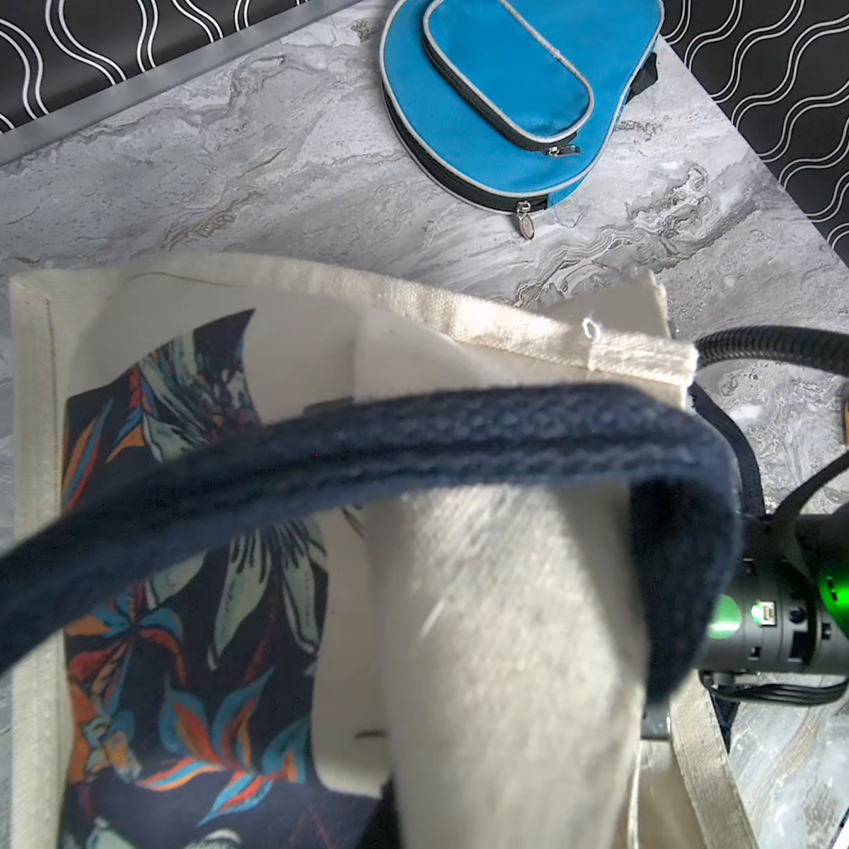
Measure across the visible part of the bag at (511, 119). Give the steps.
Real size ≈ 18.9 cm
Opposite edges: (391, 119), (618, 119)
Apparent size = 618 - 391 = 227 px
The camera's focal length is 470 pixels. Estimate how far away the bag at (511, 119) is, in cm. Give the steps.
Distance from the camera = focal length · real size / apparent size = 470 · 18.9 / 227 = 39.1 cm
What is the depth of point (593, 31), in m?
0.403
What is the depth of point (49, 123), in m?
0.337
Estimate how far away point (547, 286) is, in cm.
38.7
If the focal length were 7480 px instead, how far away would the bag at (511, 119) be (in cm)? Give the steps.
Distance from the camera = focal length · real size / apparent size = 7480 · 18.9 / 227 = 622.8 cm
